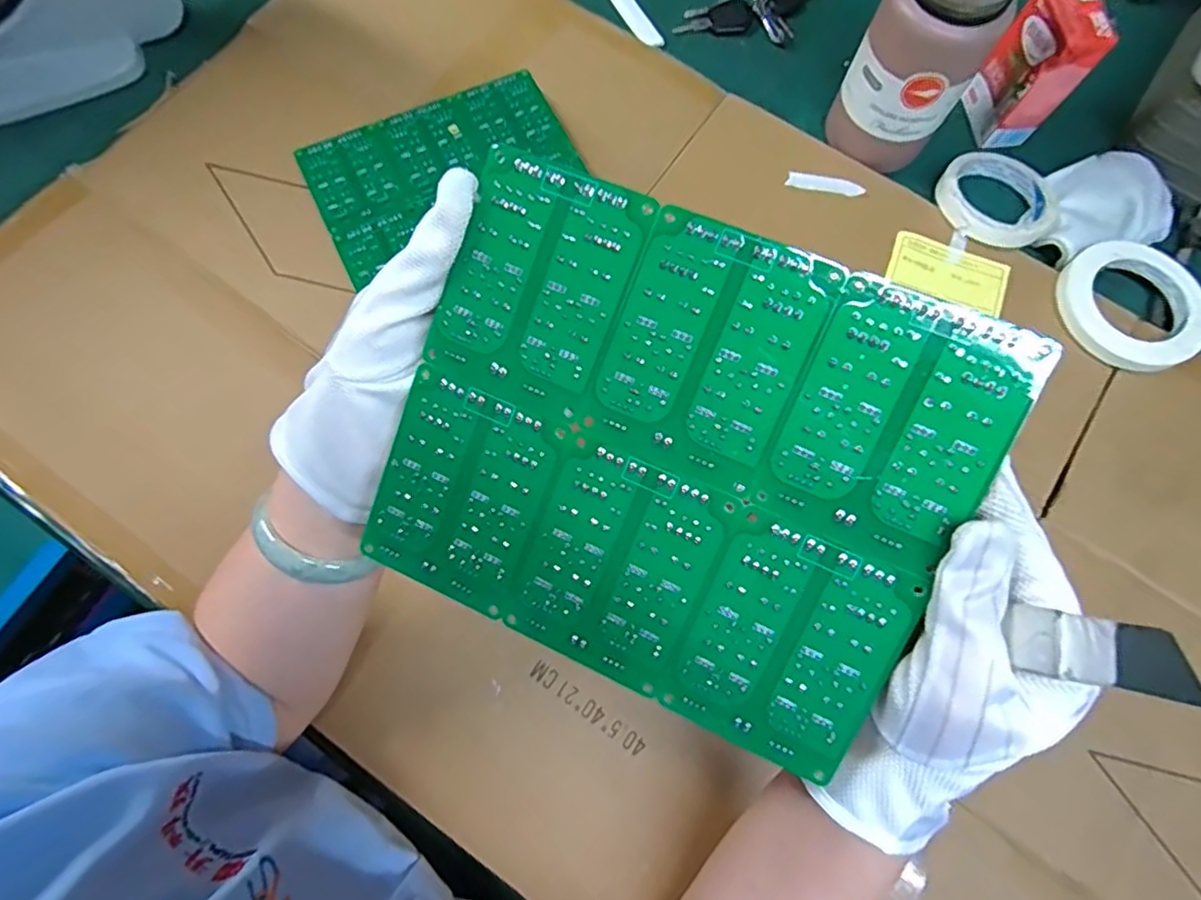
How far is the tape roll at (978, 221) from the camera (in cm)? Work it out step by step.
Edge pixels: (935, 201), (1056, 202)
Actual span ~ 10.6 cm
Apparent span = sqrt((1056 - 935)**2 + (202 - 201)**2) = 121 px
Focal length ~ 610 px
Distance from the camera = focal length * actual span / apparent span = 610 * 10.6 / 121 = 53.4 cm
